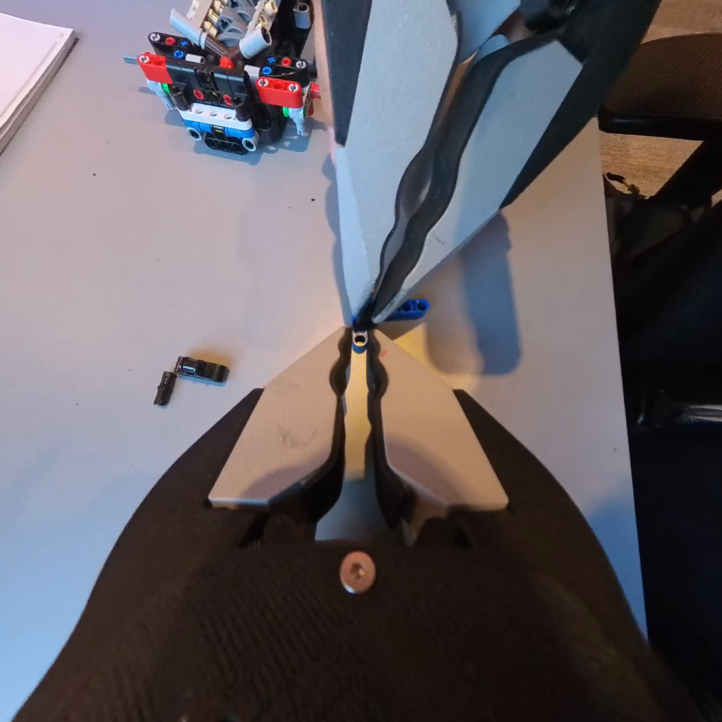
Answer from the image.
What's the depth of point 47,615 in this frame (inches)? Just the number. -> 4.8
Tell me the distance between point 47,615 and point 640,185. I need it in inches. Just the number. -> 58.5
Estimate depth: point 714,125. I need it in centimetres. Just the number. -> 23.1
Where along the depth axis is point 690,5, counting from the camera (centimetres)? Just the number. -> 118.3
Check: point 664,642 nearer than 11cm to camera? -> nope
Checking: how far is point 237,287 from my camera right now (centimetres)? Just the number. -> 15.9
